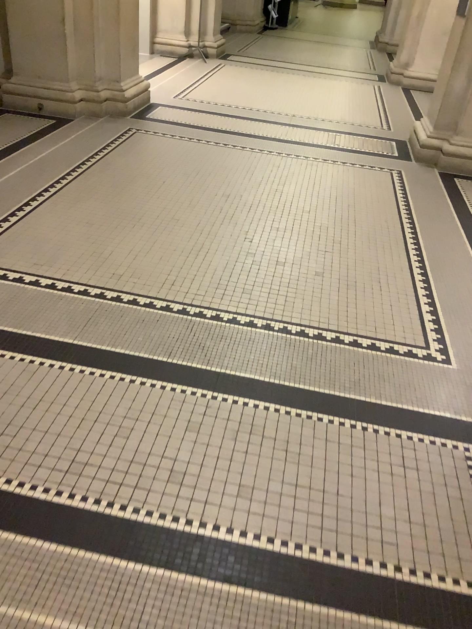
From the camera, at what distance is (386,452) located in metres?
1.81

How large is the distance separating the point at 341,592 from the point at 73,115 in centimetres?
474

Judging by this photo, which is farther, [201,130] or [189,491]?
[201,130]

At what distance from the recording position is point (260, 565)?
4.67 feet

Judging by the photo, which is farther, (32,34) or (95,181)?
(32,34)

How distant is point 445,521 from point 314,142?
4.00 metres

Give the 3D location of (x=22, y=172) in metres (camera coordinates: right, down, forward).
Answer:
(-1.49, -0.95, 3.66)

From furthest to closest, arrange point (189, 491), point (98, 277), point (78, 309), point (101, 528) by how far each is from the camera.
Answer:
1. point (98, 277)
2. point (78, 309)
3. point (189, 491)
4. point (101, 528)

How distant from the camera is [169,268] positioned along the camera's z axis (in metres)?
2.73

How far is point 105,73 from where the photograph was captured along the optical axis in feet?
16.0

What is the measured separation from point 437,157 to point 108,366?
382 cm

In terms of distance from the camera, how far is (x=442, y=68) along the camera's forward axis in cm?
448

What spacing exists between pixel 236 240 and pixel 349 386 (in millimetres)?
1270

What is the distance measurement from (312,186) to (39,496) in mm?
3073

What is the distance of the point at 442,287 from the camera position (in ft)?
9.40

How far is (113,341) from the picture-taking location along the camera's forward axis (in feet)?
7.18

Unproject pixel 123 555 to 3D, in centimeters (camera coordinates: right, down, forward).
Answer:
(-30, 67, 141)

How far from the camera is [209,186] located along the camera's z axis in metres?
3.74

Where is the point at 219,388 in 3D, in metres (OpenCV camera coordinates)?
(-0.06, 0.31, 2.01)

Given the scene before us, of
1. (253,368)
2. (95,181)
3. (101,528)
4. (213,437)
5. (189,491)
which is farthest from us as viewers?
(95,181)

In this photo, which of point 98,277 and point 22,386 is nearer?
point 22,386

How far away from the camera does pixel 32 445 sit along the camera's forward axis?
1.70 meters

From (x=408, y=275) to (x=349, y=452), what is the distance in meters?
1.44
